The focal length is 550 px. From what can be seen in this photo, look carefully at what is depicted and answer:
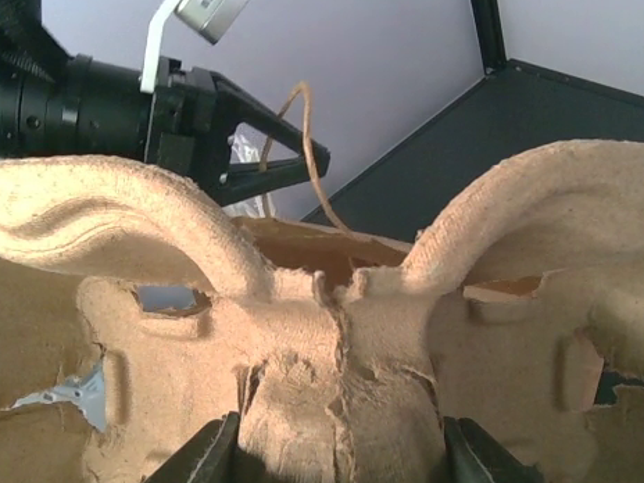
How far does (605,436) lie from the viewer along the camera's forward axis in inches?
5.19

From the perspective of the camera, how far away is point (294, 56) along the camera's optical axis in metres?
0.781

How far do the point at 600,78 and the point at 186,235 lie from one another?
2.864 ft

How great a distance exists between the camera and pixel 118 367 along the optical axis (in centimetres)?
13.4

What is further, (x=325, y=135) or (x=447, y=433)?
(x=325, y=135)

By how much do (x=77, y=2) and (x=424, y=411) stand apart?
66.8 centimetres

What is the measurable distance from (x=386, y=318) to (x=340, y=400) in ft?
0.046

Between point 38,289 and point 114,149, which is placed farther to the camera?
point 114,149

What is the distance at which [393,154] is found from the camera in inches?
32.83

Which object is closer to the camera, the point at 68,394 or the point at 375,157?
the point at 68,394

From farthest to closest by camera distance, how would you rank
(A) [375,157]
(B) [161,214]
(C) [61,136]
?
(A) [375,157] > (C) [61,136] > (B) [161,214]

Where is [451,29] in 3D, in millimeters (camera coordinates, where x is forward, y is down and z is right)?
(907, -352, 216)

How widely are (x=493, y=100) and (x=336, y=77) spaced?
24.1 centimetres

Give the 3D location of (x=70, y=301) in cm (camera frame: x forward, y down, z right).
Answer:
(13.3, 1.5, -6.2)

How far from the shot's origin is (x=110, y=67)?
0.841 feet

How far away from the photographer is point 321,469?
0.247 ft

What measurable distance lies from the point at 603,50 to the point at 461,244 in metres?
0.827

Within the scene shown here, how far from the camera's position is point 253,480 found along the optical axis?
8.1 cm

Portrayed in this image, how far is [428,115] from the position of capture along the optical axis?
3.192 ft

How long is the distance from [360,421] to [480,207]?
35 millimetres

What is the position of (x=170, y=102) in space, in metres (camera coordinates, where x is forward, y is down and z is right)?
(0.248, -0.063, -0.069)

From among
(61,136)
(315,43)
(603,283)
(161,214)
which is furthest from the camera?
(315,43)

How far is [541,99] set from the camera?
790 millimetres
